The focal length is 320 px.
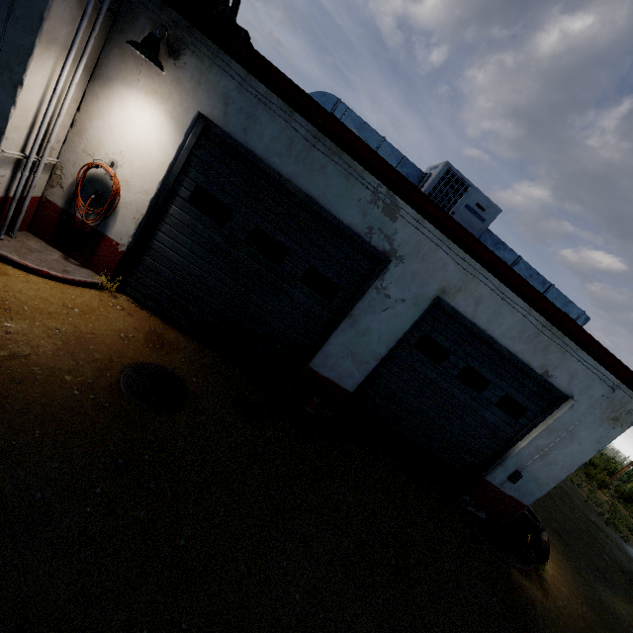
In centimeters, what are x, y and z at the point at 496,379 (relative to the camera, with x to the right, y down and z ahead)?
(348, 122, 613)

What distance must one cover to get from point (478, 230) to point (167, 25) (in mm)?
5739

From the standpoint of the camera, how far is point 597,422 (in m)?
6.28

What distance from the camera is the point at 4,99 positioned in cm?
365

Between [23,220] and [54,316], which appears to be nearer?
[54,316]

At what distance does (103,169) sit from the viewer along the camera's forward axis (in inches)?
186

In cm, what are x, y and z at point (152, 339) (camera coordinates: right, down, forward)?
(-263, 37, 509)

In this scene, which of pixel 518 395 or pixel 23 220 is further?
pixel 518 395

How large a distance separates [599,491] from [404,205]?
3177cm

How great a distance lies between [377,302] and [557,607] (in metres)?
7.23

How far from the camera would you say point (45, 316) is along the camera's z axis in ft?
13.4

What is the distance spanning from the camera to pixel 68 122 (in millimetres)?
4473

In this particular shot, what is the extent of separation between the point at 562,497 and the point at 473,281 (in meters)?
15.6

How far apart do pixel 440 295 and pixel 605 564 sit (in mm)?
13218

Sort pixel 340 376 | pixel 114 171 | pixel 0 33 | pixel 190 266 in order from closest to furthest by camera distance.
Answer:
pixel 0 33, pixel 114 171, pixel 190 266, pixel 340 376

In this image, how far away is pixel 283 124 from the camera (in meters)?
4.53

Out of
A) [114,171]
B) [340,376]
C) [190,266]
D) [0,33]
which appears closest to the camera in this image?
[0,33]

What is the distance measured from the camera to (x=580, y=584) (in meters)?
8.15

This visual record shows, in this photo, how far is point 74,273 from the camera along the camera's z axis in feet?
16.1

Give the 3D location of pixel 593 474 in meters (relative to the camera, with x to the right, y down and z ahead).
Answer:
(21.26, 12.09, 24.25)

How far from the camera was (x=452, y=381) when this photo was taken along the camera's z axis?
6.14m

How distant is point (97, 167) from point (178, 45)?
79.7 inches
